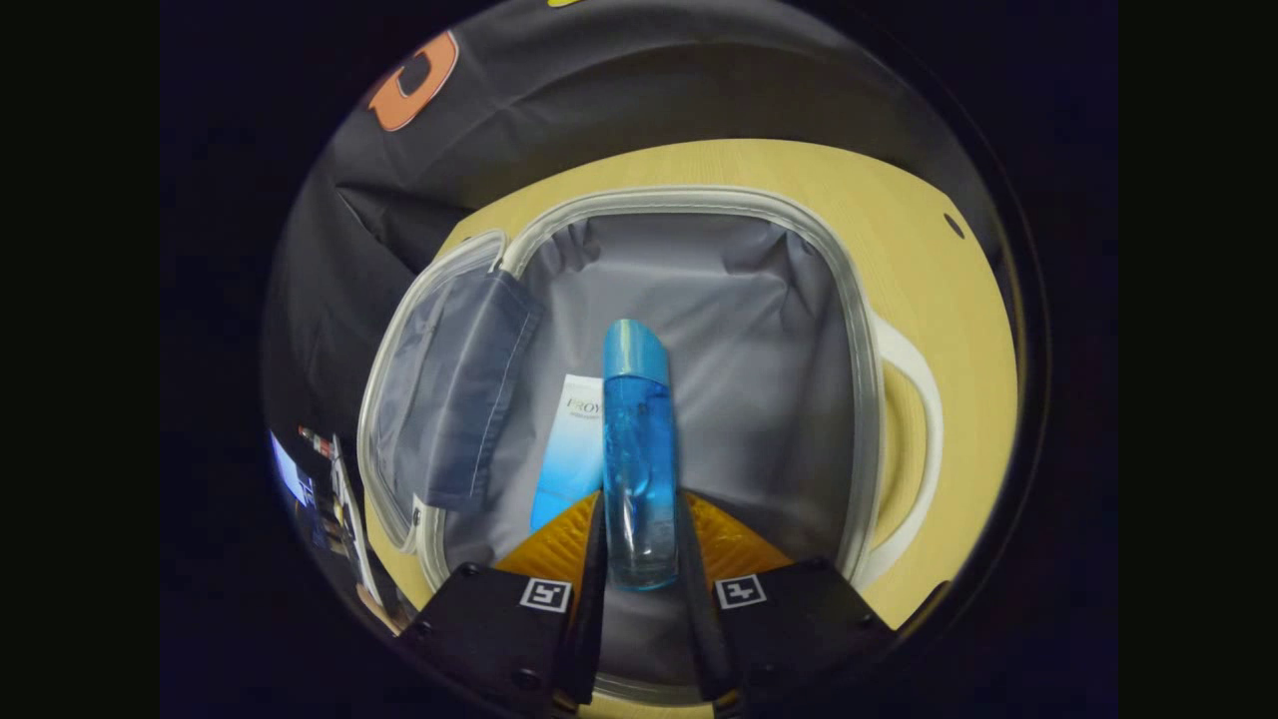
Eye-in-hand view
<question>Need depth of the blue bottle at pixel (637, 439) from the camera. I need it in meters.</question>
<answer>Depth: 0.159 meters.</answer>
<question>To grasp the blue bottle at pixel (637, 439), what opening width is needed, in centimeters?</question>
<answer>3.7 centimeters or so.</answer>
